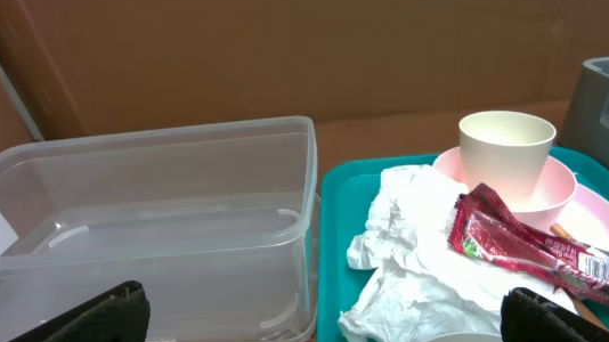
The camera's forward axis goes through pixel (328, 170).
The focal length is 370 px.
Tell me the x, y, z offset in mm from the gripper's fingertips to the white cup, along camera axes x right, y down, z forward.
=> (138, -53, 203)
